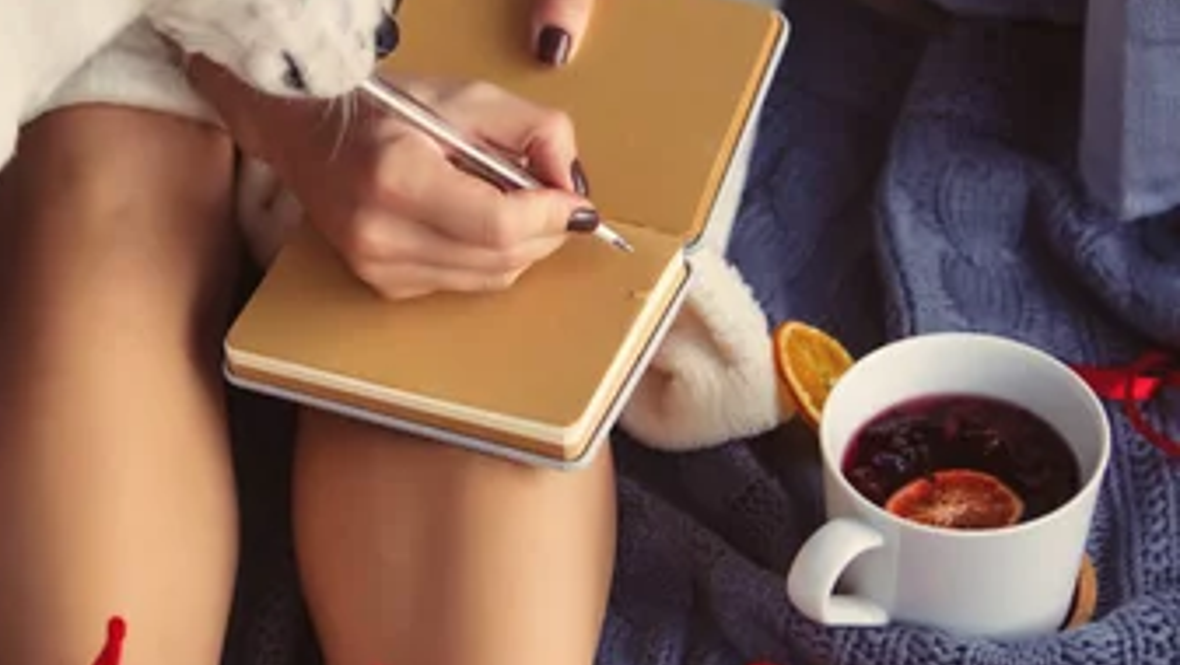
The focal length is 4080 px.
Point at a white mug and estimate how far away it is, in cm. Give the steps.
Pixel: (940, 554)
Endpoints: (870, 628), (1034, 348)
Apparent span = √((1034 - 870)² + (628 - 348)²) = 324 px
Real span ≈ 11.0 cm
Depth = focal length × real span / apparent span = 4080 × 11.0 / 324 = 138.5 cm
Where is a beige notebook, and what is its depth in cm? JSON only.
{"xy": [586, 292], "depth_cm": 136.6}
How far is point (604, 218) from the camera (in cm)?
139.8
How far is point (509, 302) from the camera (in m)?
1.367
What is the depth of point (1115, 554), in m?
1.452
